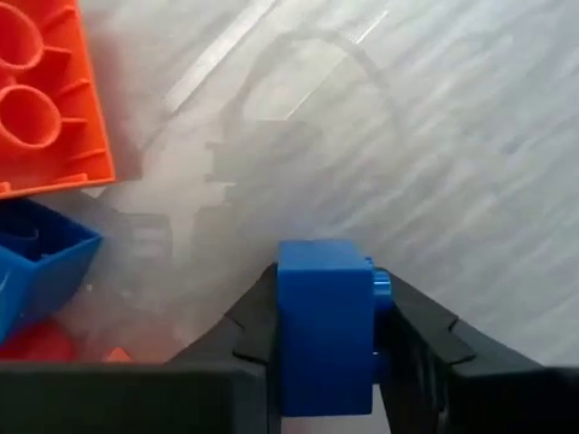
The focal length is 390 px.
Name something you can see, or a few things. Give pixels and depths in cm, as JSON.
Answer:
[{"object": "small blue block", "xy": [322, 316], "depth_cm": 7.8}, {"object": "orange block", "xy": [4, 97], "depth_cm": 7.5}]

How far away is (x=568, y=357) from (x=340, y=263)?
85 mm

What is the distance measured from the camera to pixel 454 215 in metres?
0.107

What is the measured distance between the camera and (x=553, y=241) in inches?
4.35

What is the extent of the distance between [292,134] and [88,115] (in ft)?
0.160

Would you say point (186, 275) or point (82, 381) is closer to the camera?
point (82, 381)

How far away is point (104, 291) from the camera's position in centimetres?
10.3

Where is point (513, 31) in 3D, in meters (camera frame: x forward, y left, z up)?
(0.102, -0.058, 0.048)

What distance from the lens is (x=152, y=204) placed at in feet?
0.331

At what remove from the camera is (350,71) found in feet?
0.330

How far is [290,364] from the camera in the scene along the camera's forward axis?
78 millimetres

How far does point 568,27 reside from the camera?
0.103m

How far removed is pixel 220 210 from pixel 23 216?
47 millimetres

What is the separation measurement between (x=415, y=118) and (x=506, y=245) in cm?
4.4

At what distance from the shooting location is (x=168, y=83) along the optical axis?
9.8cm

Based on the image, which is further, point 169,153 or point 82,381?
point 169,153

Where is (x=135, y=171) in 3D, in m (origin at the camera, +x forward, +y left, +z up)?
(0.099, 0.040, 0.012)
